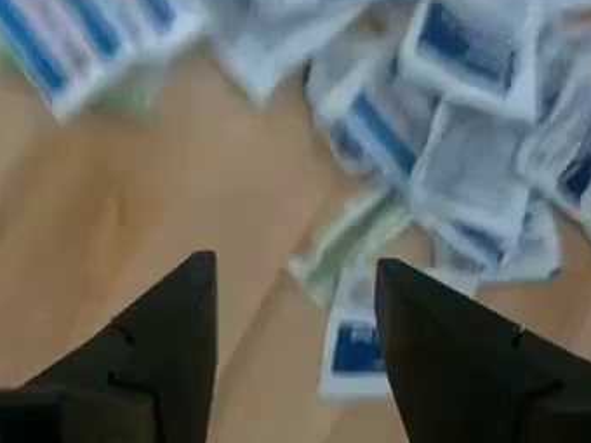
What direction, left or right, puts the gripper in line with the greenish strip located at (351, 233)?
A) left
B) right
B) right
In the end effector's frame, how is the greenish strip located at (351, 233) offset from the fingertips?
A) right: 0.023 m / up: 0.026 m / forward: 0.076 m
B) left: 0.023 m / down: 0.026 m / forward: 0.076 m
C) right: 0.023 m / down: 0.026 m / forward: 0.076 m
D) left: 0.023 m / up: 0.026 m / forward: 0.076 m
C) right: 0.023 m / down: 0.026 m / forward: 0.076 m
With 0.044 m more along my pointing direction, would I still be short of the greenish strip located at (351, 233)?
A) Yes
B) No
A) Yes
